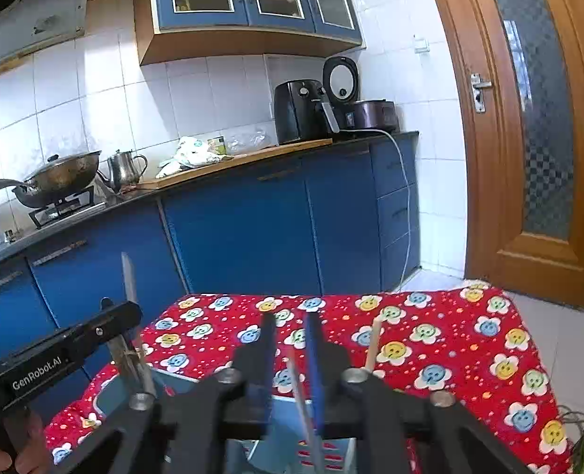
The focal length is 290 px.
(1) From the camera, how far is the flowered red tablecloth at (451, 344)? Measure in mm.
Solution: 285 mm
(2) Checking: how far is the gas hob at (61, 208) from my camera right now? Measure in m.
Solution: 0.665 m
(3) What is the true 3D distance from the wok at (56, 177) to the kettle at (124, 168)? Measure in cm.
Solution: 34.7 cm
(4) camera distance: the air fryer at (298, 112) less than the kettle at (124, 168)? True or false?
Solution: false
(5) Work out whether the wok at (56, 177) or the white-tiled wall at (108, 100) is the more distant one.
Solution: the white-tiled wall
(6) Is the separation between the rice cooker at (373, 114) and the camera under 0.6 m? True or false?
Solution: false
